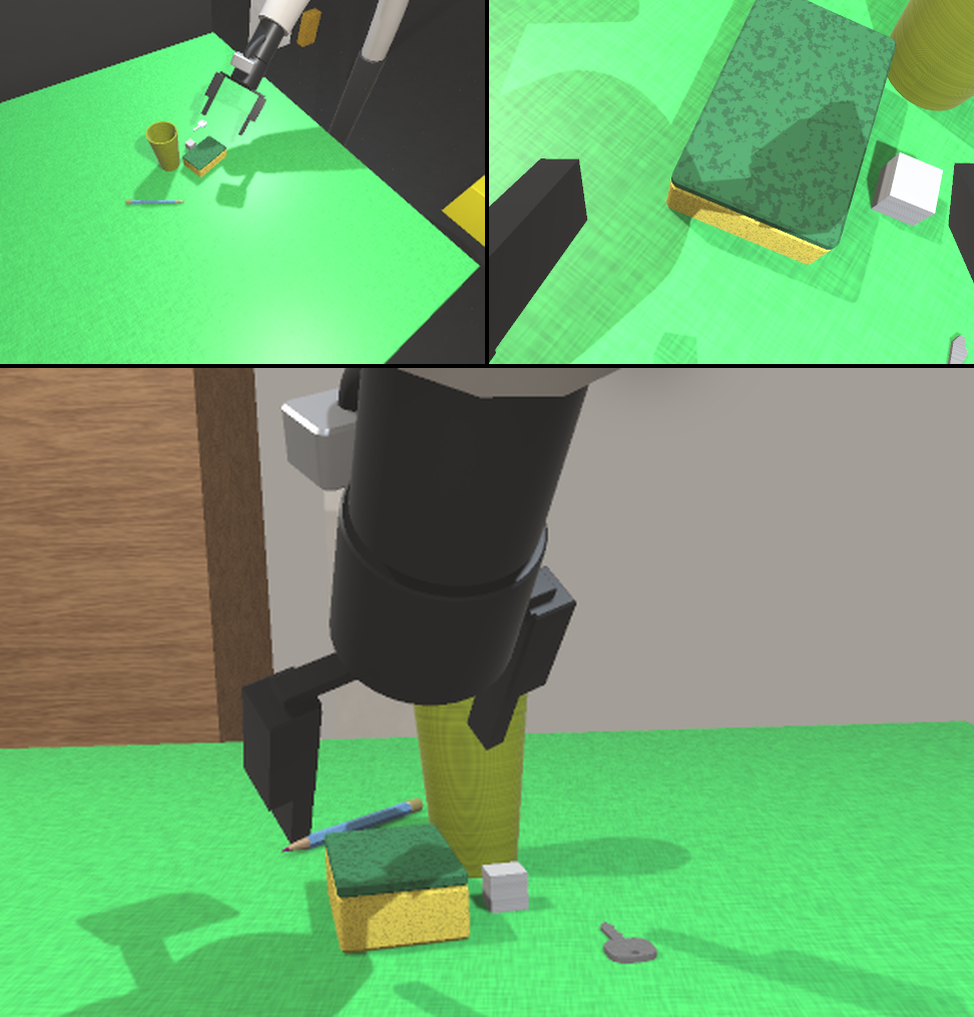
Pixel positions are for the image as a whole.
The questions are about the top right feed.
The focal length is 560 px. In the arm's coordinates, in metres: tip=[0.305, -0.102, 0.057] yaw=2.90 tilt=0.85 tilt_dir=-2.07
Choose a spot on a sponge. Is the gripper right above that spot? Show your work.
Sponge: at (786, 127)
Where the gripper would land if lowered straight down: (717, 259)
Offset right in the picture ≈ 0.017 m
Offset up in the picture ≈ 0.041 m
Picture right, in the arm's axes = (cos(yaw), sin(yaw)) = (cos(2.90), sin(2.90)) = (-0.971, 0.239)
Picture up, in the arm's axes = (-sin(yaw), cos(yaw)) = (-0.239, -0.971)
Move = offset right × picture right + offset up × picture up = 0.017 × (-0.971, 0.239) + 0.041 × (-0.239, -0.971) = (-0.026, -0.036) m
Target = tip + move = (0.305, -0.102) + (-0.026, -0.036) = (0.279, -0.138) m
Length of the move = √((-0.026)² + (-0.036)²) = 0.044 m
Lined up (within 0.02 m)? 0.044 ≥ 0.02, so no
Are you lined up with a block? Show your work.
Block: at (907, 189)
Where the gripper would land if lowered straight down: (717, 259)
Offset right in the picture ≈ 0.068 m
Offset up in the picture ≈ 0.027 m
Picture right, in the arm's axes = (cos(yaw), sin(yaw)) = (cos(2.90), sin(2.90)) = (-0.971, 0.239)
Picture up, in the arm's axes = (-sin(yaw), cos(yaw)) = (-0.239, -0.971)
Move = offset right × picture right + offset up × picture up = 0.068 × (-0.971, 0.239) + 0.027 × (-0.239, -0.971) = (-0.072, -0.010) m
Target = tip + move = (0.305, -0.102) + (-0.072, -0.010) = (0.233, -0.112) m
Length of the move = √((-0.072)² + (-0.010)²) = 0.073 m
Lined up (within 0.02 m)? 0.073 ≥ 0.02, so no
